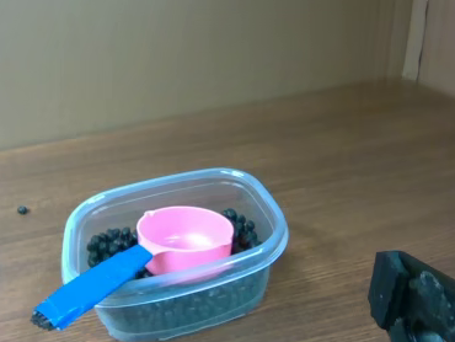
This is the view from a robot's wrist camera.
How far does the pink scoop seen at (x=185, y=234) sit from the gripper fingertips?
23.6 cm
